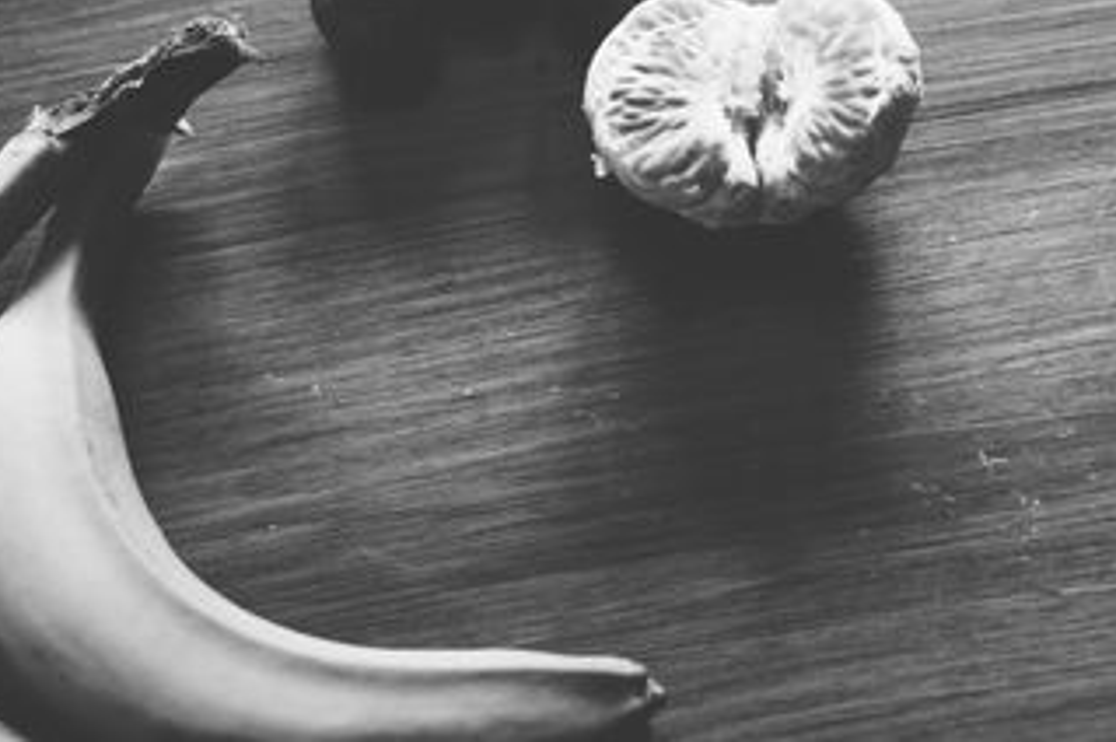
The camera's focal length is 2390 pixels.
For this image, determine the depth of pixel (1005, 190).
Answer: 39.1cm from the camera.
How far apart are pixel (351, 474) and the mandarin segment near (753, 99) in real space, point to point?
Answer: They're about 8.5cm apart.
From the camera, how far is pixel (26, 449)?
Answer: It's 35.0cm away.
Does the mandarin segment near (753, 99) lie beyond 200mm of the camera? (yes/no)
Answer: Yes
